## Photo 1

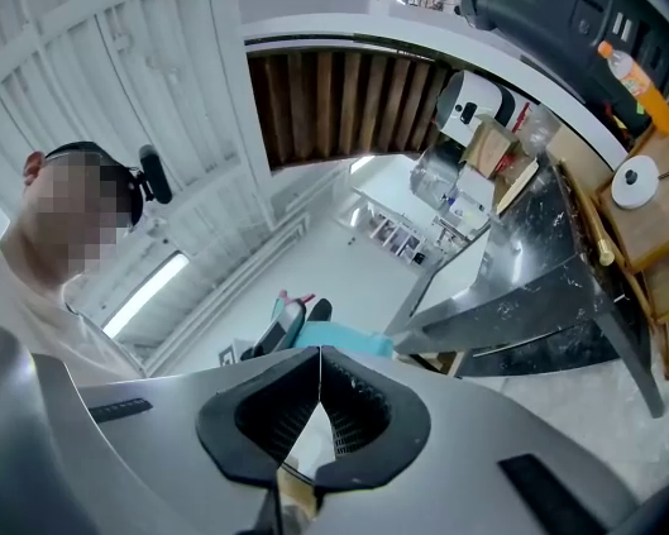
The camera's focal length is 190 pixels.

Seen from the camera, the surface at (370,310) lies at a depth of 274 centimetres.
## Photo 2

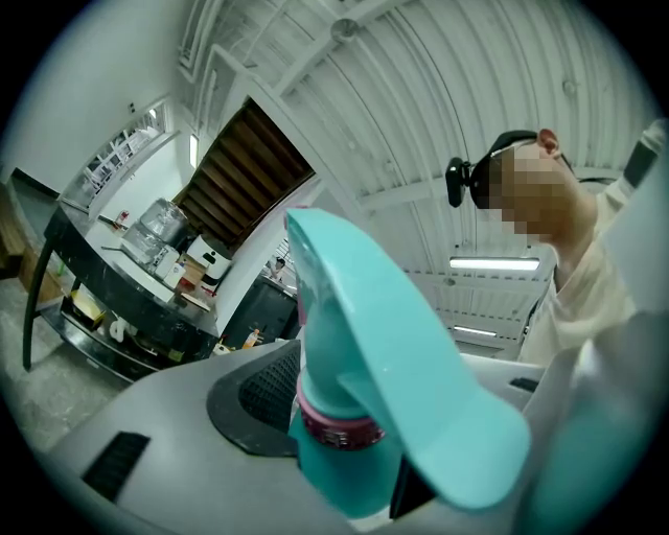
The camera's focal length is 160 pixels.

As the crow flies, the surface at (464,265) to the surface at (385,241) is 128 centimetres.
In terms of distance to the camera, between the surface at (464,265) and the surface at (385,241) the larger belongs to the surface at (385,241).
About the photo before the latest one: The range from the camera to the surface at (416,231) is 292 centimetres.
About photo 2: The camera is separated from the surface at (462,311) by 342 centimetres.
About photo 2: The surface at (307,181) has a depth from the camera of 225 centimetres.
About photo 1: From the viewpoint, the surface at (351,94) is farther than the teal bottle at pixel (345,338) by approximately 126 centimetres.
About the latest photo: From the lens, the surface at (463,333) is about 424 centimetres away.
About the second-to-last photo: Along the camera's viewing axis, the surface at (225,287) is 235 centimetres out.
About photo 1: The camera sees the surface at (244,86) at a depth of 101 centimetres.
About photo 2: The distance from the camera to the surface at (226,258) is 173 centimetres.
